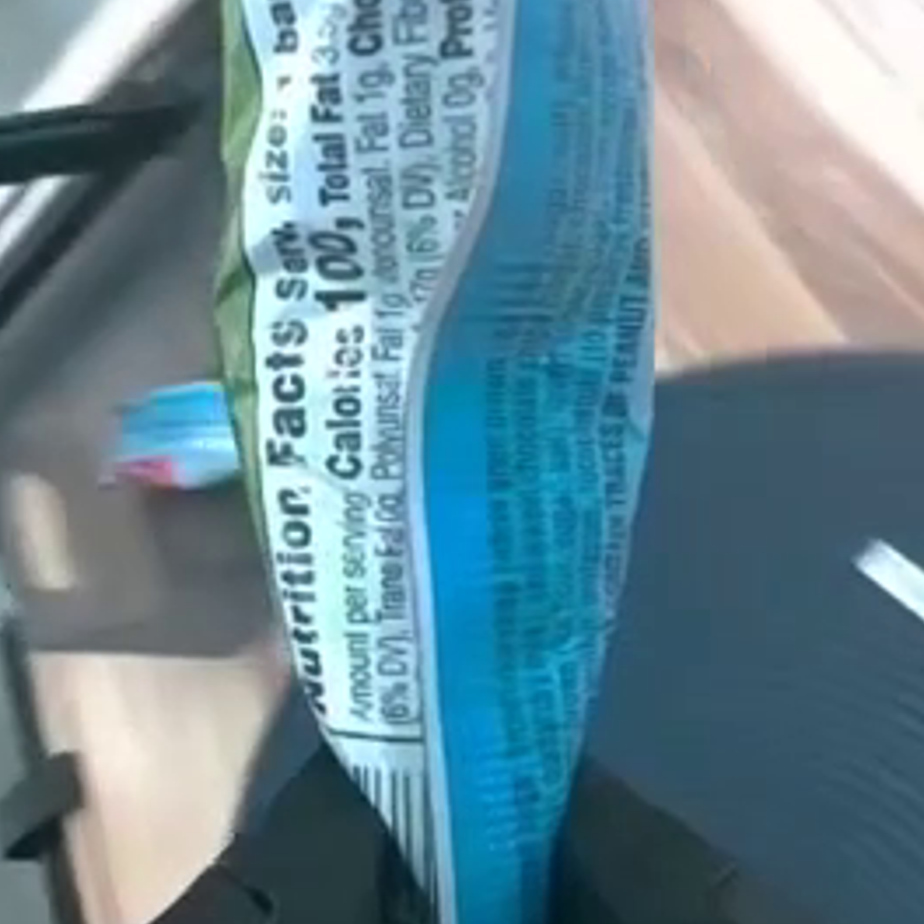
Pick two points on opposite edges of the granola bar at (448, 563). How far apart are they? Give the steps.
Physical span ≈ 2.8 cm
Opposite edges: (267, 563), (624, 563)
Apparent span = 624 - 267 = 357 px
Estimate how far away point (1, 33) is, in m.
2.533
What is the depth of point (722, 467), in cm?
33.4
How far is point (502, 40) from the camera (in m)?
0.076
